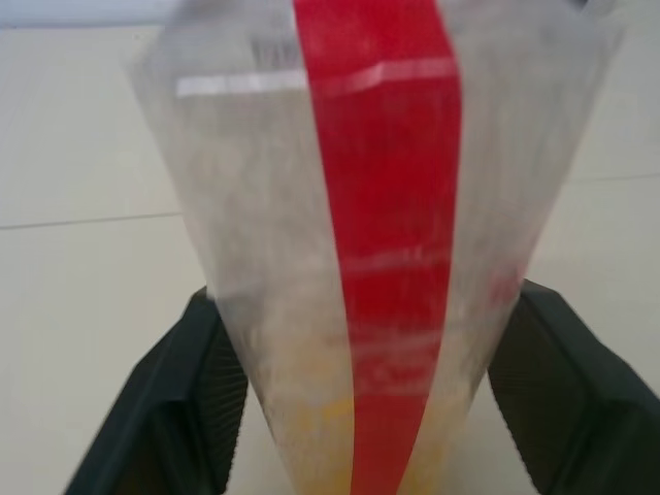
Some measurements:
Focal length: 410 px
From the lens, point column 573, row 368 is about 0.063 meters away.
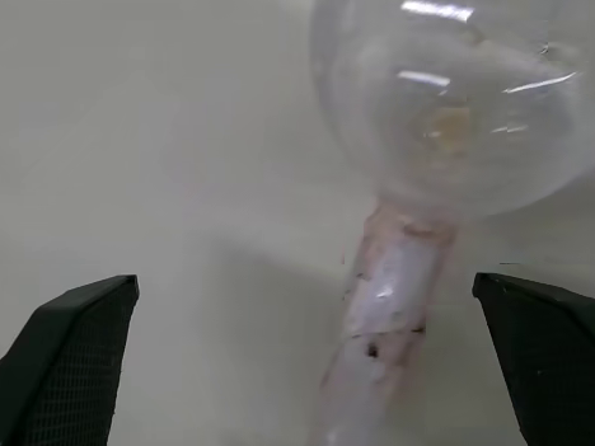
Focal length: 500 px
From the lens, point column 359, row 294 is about 0.117 meters away.
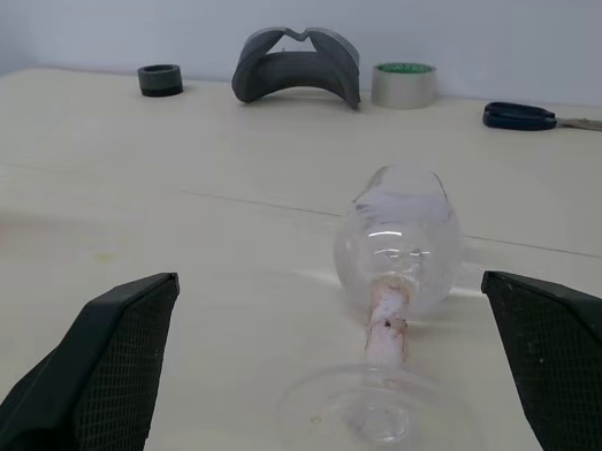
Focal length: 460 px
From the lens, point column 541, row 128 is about 0.550 meters away.
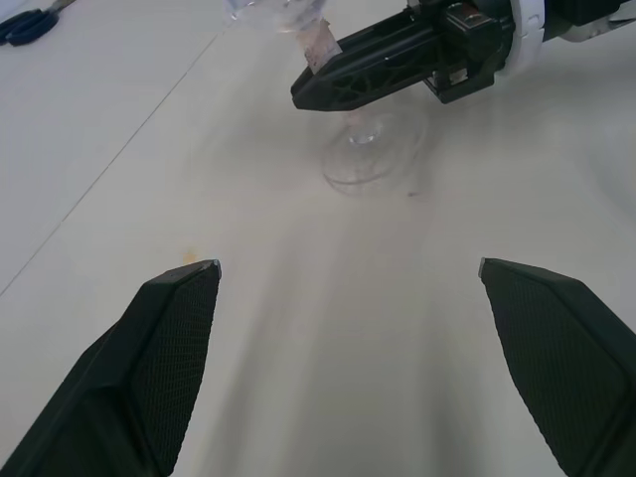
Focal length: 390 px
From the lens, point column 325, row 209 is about 0.221 meters away.
